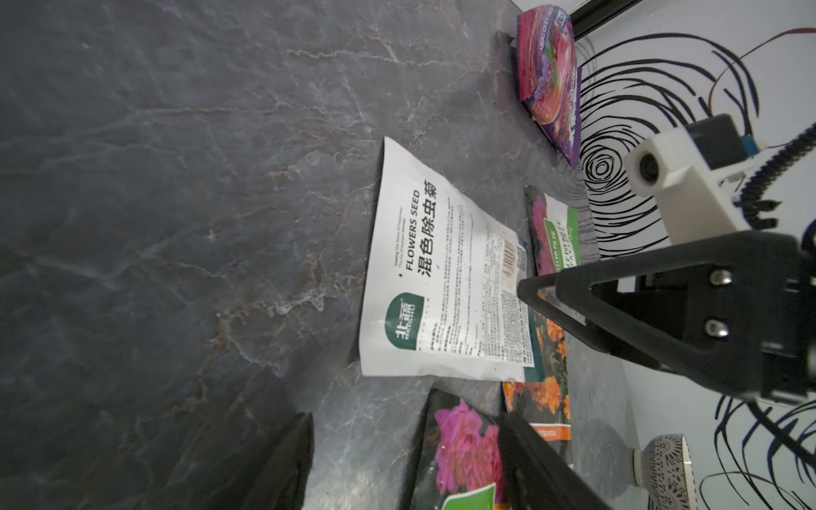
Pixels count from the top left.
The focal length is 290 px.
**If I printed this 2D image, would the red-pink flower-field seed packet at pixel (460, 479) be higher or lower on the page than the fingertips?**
lower

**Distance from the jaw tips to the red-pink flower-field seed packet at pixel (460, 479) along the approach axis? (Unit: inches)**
0.8 inches

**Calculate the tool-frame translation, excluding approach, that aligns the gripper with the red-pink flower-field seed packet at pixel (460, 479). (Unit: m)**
right: 0.029 metres; down: 0.073 metres

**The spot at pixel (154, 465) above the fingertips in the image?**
no

